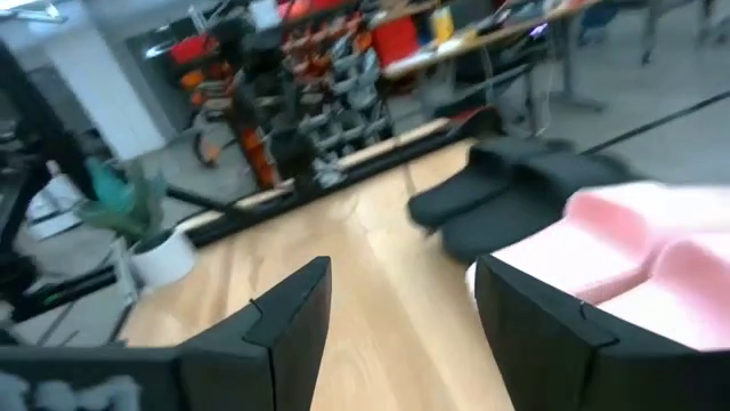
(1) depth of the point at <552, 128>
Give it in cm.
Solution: 257.5 cm.
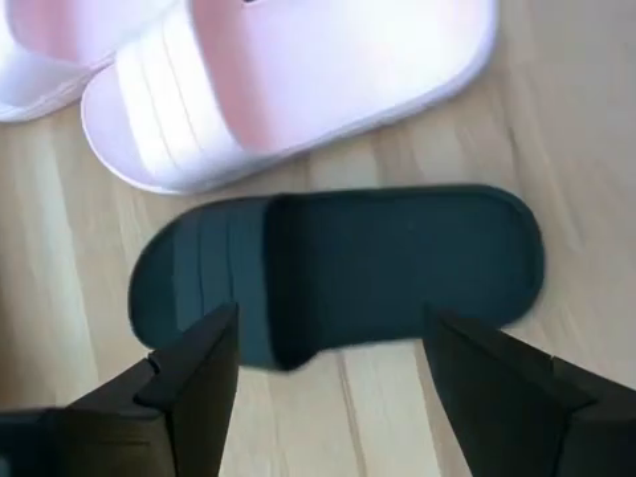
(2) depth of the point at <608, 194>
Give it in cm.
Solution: 21.9 cm.
